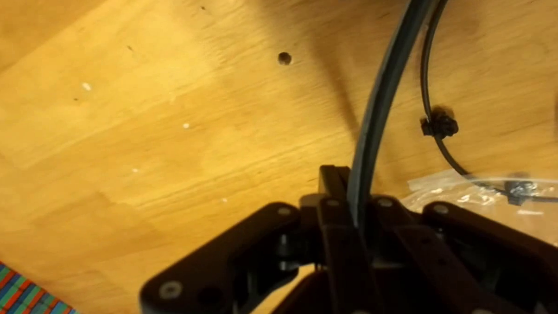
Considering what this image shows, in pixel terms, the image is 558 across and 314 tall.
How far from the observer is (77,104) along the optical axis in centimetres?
28.2

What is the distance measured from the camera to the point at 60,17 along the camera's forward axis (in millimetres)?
236

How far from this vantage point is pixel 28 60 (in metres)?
0.262

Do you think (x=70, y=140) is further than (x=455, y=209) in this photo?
Yes

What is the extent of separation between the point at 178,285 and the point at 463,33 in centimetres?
20.7

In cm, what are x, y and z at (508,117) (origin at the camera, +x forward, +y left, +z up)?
(22.9, -15.4, 2.7)

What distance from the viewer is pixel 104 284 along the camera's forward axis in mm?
479

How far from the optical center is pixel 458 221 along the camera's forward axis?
0.376ft

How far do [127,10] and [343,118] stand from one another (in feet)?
0.538

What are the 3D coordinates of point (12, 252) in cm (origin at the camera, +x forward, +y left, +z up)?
(46.9, 36.7, -13.2)

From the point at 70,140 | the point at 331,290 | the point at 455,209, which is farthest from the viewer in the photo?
the point at 70,140

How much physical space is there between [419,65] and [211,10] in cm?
13.7

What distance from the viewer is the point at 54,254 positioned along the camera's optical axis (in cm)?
45.3

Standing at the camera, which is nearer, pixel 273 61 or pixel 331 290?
pixel 331 290

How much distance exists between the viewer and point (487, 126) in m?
0.236

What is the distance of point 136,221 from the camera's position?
1.217 feet

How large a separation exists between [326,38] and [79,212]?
1.075 feet
